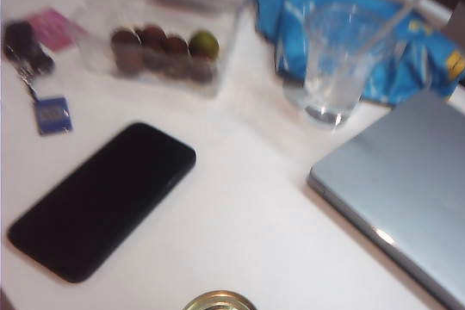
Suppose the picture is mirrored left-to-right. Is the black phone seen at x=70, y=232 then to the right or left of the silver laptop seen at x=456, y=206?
Right.

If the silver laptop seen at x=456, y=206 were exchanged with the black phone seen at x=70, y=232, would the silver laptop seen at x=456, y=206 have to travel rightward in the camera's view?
No.

